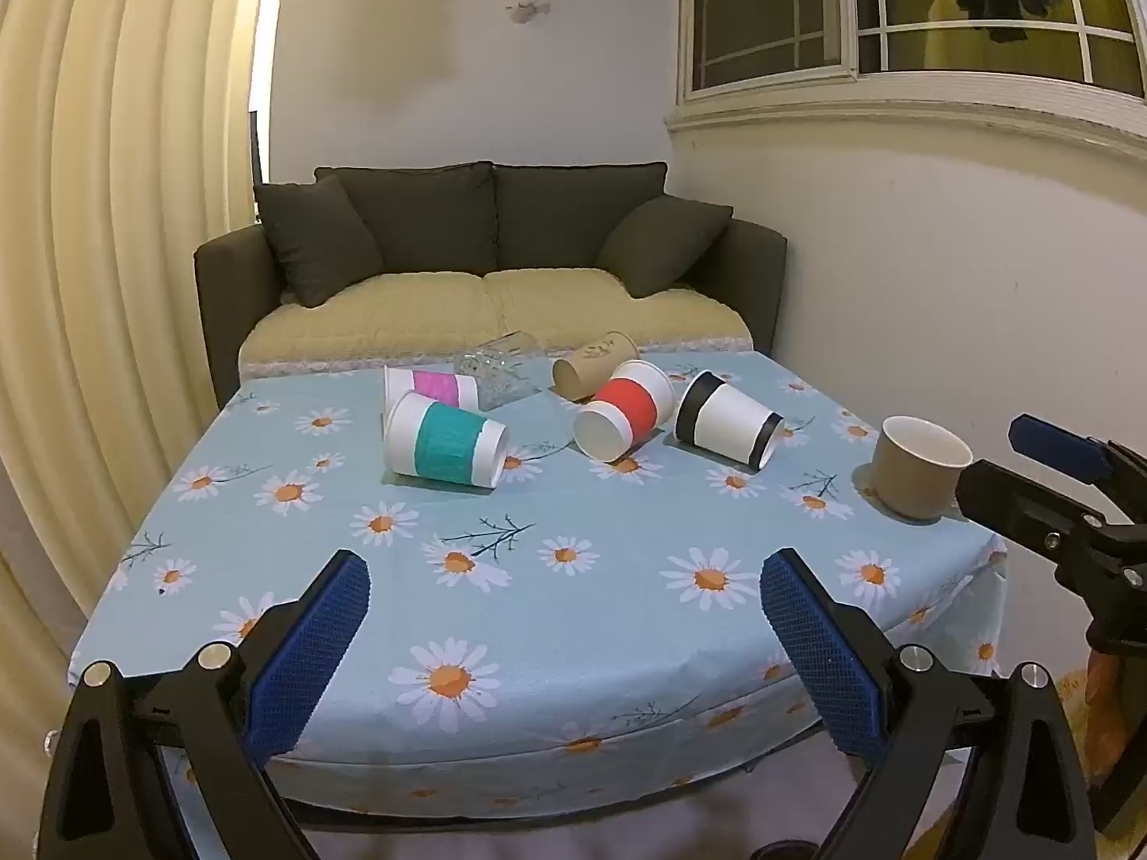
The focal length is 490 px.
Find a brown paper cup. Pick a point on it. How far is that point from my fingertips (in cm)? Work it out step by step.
Where the fingertips would meet: at (567, 546), depth ~ 13.1 cm
Brown paper cup: at (580, 372), depth ~ 53.6 cm
Forward = object depth - fingertip depth = 53.6 - 13.1 = 40.5 cm
Right of the fingertips ~ 1.4 cm
Down from the fingertips ~ -8.5 cm
Distance = sqrt(forward**2 + right**2 + down**2) = sqrt(40.5**2 + 1.4**2 + (-8.5)**2) = 41.4 cm
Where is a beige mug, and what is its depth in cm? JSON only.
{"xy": [919, 458], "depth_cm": 33.3}
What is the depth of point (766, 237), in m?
1.016
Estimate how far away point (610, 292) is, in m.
1.135
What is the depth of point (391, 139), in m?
1.296
